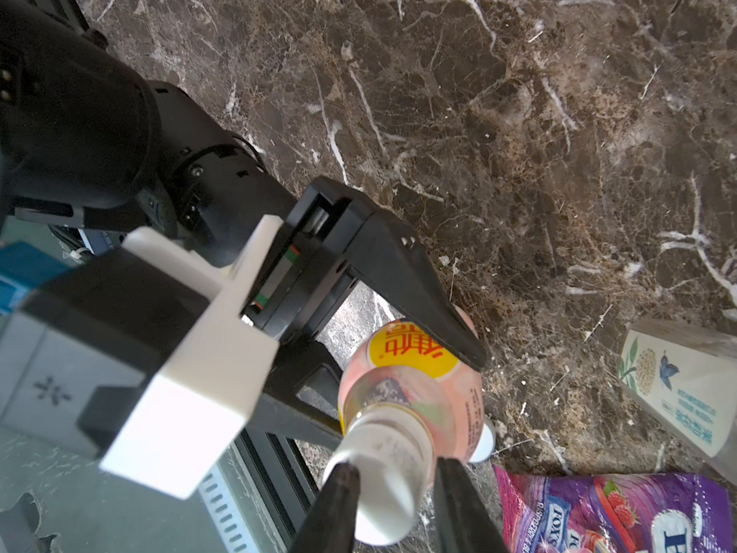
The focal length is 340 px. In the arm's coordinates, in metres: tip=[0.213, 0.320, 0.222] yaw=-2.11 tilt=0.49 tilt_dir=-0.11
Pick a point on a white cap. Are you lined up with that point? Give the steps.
White cap: pixel (387, 492)
Going straight down, the gripper lands at: (400, 478)
Offset right in the picture ≈ -0.003 m
Offset up in the picture ≈ -0.004 m
Picture right, in the arm's axes = (cos(yaw), sin(yaw)) = (cos(-2.11), sin(-2.11)) = (-0.513, -0.858)
Picture up, in the arm's axes = (-sin(yaw), cos(yaw)) = (0.858, -0.513)
Move = offset right · picture right + offset up · picture up = -0.003 · (-0.513, -0.858) + (-0.004) · (0.858, -0.513) = (-0.002, 0.005) m
Goal = tip + move = (0.213, 0.320) + (-0.002, 0.005) = (0.211, 0.325) m
Length of the move = √((-0.002)² + 0.005²) = 0.005 m
Lined up (within 0.02 m)? 0.005 < 0.02, so yes
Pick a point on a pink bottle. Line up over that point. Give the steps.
Pink bottle: pixel (407, 404)
Going straight down, the gripper lands at: (400, 478)
Offset right in the picture ≈ -0.004 m
Offset up in the picture ≈ 0.009 m
Picture right, in the arm's axes = (cos(yaw), sin(yaw)) = (cos(-2.11), sin(-2.11)) = (-0.513, -0.858)
Picture up, in the arm's axes = (-sin(yaw), cos(yaw)) = (0.858, -0.513)
Move = offset right · picture right + offset up · picture up = -0.004 · (-0.513, -0.858) + 0.009 · (0.858, -0.513) = (0.010, -0.001) m
Goal = tip + move = (0.213, 0.320) + (0.010, -0.001) = (0.223, 0.319) m
Length of the move = √(0.010² + (-0.001)²) = 0.010 m
Lined up before the move (within 0.02 m)? 0.010 < 0.02, so yes
